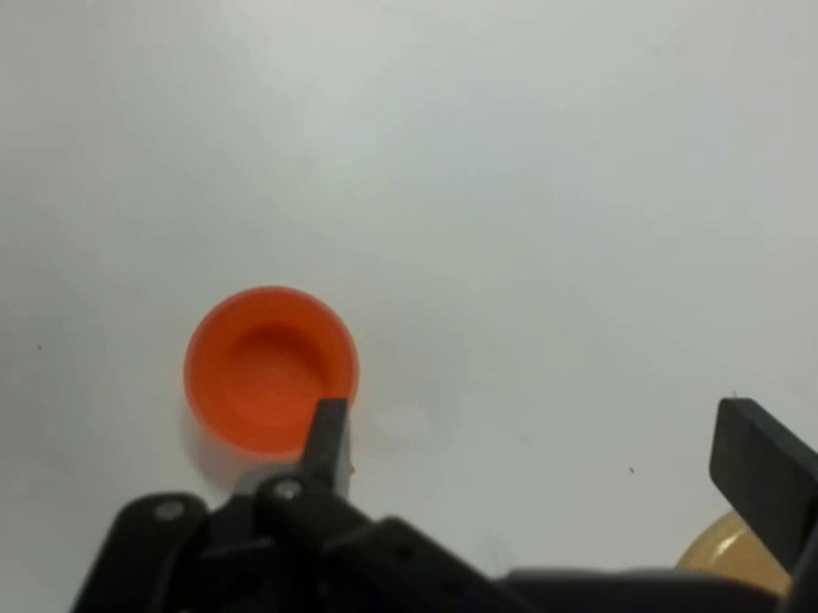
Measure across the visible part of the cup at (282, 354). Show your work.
Actual size: about 6.5 cm
Edge pixels: (205, 431), (330, 308)
Apparent size = sqrt((330 - 205)^2 + (431 - 308)^2) = 175 px
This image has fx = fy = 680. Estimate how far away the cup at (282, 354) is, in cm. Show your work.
Distance = focal length * actual size / apparent size = 680 * 6.5 / 175 = 25.3 cm
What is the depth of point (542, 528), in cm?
28.8
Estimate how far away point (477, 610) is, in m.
0.08
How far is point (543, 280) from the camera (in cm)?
29.1
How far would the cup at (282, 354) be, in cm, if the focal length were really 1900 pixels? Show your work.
Distance = focal length * actual size / apparent size = 1900 * 6.5 / 175 = 70.6 cm
